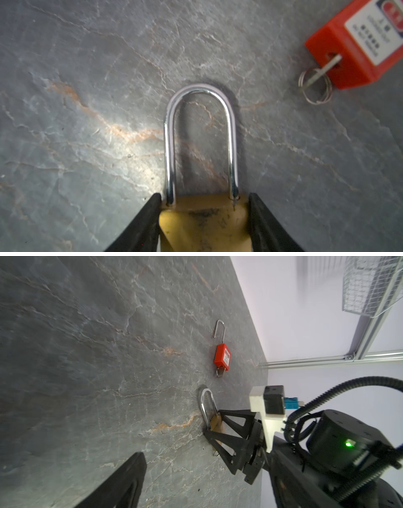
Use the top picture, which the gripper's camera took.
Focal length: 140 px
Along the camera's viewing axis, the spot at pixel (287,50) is 9.6 cm out.
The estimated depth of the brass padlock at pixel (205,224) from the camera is 8.3 cm.
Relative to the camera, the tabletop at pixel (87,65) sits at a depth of 10.3 cm.
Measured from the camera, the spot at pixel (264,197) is 9.9 cm away.
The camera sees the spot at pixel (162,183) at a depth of 10.2 cm.
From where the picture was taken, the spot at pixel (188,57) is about 9.9 cm away.
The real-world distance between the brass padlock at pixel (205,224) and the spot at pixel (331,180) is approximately 9.0 cm.
